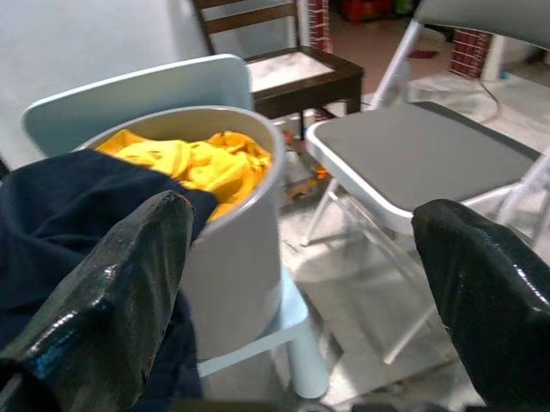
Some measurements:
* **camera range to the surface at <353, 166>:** 0.679 m.
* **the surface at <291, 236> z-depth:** 1.146 m.
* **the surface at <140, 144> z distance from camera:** 0.503 m.
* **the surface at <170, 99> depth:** 0.598 m.
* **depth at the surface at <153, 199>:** 0.091 m.
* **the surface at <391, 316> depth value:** 0.891 m.
